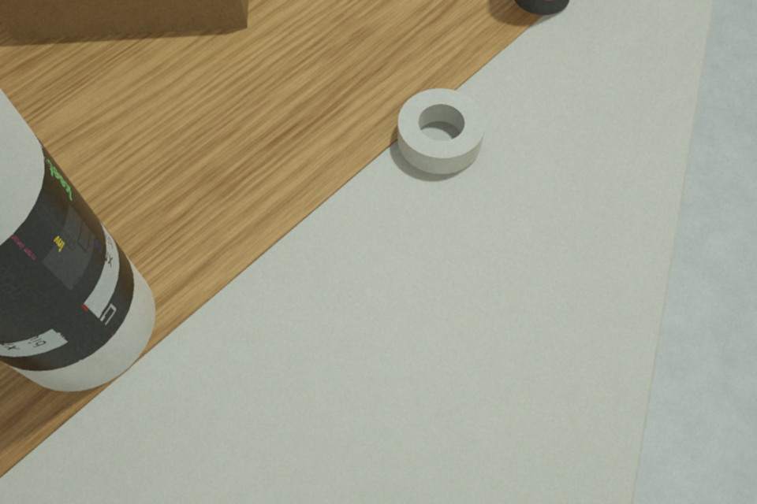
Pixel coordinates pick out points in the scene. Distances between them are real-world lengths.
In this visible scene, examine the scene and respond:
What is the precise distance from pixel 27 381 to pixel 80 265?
12.7 cm

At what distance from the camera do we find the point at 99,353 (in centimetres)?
37.3

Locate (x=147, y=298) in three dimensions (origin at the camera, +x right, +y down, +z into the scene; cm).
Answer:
(-14.0, 2.8, 40.9)

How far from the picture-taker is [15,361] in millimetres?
351

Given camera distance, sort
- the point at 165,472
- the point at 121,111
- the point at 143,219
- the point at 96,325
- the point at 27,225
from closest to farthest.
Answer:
1. the point at 27,225
2. the point at 96,325
3. the point at 165,472
4. the point at 143,219
5. the point at 121,111

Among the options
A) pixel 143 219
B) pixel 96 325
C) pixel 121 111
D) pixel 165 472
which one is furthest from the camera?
pixel 121 111

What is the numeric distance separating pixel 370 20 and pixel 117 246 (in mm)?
279

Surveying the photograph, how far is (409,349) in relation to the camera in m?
0.413

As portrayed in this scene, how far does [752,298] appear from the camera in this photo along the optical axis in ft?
4.209

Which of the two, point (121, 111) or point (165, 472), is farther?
point (121, 111)

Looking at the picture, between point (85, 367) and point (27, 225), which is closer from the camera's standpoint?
point (27, 225)

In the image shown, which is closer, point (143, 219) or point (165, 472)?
point (165, 472)

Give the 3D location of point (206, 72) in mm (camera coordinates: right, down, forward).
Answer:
(-131, -137, 513)

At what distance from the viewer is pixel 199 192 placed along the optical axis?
1.520 feet

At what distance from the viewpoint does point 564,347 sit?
0.412m

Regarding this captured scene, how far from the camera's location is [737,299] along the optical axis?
1.282 m

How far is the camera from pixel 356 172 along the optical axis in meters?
0.470

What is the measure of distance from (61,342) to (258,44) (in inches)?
11.20

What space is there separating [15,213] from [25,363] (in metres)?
0.118

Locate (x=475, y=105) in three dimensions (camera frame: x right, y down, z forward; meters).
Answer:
(0.068, -0.103, 0.472)

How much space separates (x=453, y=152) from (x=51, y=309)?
262 mm

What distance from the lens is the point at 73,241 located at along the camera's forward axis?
1.024 ft

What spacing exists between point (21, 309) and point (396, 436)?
0.207 m
